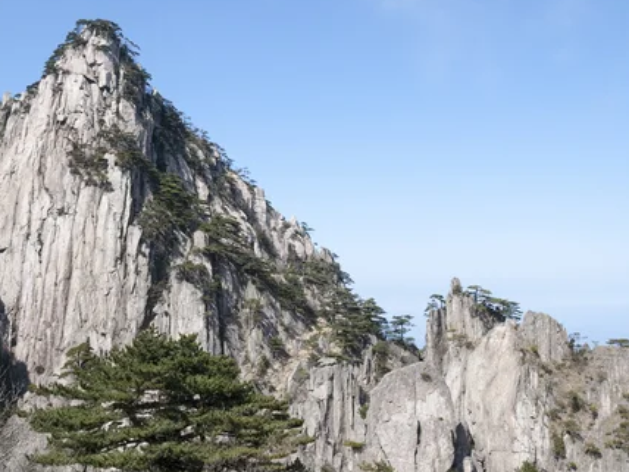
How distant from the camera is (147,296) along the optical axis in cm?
7196

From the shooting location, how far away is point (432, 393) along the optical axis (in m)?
58.6

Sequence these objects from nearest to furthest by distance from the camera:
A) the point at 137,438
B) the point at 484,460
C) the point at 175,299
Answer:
the point at 137,438
the point at 484,460
the point at 175,299

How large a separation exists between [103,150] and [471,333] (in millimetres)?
40803

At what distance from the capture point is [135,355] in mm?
28009

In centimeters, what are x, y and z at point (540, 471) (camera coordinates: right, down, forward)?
(1785, 1860, 5834)

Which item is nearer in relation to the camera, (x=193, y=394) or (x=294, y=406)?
(x=193, y=394)

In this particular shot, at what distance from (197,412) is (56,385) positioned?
6.07m

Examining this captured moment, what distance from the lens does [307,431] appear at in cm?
5862

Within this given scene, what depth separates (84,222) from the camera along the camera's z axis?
72.1 metres

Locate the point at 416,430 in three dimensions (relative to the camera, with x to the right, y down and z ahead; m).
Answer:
(7.93, 15.06, 57.17)

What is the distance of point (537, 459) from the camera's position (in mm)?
59384

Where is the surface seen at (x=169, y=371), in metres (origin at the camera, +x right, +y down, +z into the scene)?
(-5.17, 4.83, 26.22)

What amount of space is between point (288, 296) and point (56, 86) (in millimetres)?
33487

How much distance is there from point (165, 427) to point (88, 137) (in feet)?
182

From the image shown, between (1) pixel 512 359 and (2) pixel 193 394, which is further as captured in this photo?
(1) pixel 512 359

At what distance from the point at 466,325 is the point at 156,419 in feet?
158

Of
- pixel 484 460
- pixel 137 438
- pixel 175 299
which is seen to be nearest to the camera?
pixel 137 438

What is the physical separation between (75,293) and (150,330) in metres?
44.0

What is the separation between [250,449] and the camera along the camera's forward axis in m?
26.8

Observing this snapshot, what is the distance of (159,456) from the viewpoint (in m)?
25.6

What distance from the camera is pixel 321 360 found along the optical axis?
68509 mm
